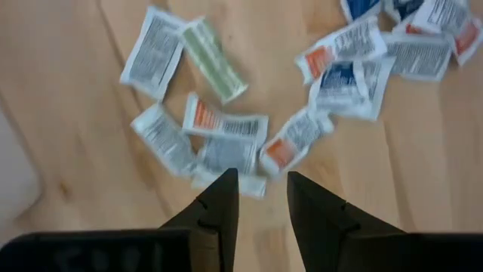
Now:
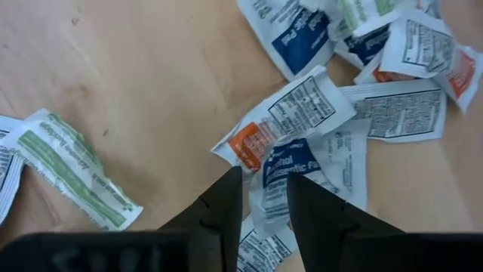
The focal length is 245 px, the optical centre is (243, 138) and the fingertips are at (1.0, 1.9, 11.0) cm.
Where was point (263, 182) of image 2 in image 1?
[320, 84]
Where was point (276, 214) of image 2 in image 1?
[322, 108]
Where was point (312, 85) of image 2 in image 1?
[365, 28]
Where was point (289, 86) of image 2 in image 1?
[350, 26]
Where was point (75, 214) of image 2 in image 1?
[204, 85]
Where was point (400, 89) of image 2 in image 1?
[420, 40]
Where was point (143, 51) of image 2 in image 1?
out of view
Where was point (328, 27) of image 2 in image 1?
out of view
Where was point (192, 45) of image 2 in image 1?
out of view
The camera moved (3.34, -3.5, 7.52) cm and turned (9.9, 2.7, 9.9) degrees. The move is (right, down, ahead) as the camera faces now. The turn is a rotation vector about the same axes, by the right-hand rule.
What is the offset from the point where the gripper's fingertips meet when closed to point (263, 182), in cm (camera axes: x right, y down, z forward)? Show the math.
In image 1: (320, 84)
Lens distortion: small
Corrected for the turn = (320, 84) rotated by (-9.9, -2.7, -9.9) degrees = (299, 117)
Shift in y = 117 - 182 = -65 px
Pixels from centre = 117 - 138 = -21 px
Depth = (focal length · move down - pixels from centre · move ahead) / shift = (245 · (-3.5) - (-21) · 7.52) / (-65) = (-857.5 - (-157.92)) / (-65) = -699.58 / (-65) = 10.8 cm
Right of the camera = (x - centre x) · depth / focal length = (263 - 243) · 10.8 / 245 = 0.9 cm
Down from the camera = (y - centre y) · depth / focal length = (182 - 138) · 10.8 / 245 = 1.9 cm
From the fingertips = (right, down, depth) - fingertips = (0.9, 1.9, 10.8) - (1.0, 1.9, 11.0) = (-0.1, 0.0, -0.2) cm
Between the fingers? yes
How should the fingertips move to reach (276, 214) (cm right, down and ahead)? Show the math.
In image 1: (322, 108)
Lens distortion: small
Corrected for the turn = (322, 108) rotated by (-9.9, -2.7, -9.9) degrees = (306, 139)
Shift in y = 139 - 214 = -75 px
Pixels from centre = 139 - 138 = 1 px
Depth = (focal length · move down - pixels from centre · move ahead) / shift = (245 · (-3.5) - 1 · 7.52) / (-75) = (-857.5 - 7.52) / (-75) = -865.02 / (-75) = 11.5 cm
Right of the camera = (x - centre x) · depth / focal length = (276 - 243) · 11.5 / 245 = 1.5 cm
Down from the camera = (y - centre y) · depth / focal length = (214 - 138) · 11.5 / 245 = 3.6 cm
From the fingertips = (right, down, depth) - fingertips = (1.5, 3.6, 11.5) - (1.0, 1.9, 11.0) = (0.5, 1.7, 0.5) cm
Between the fingers? maybe
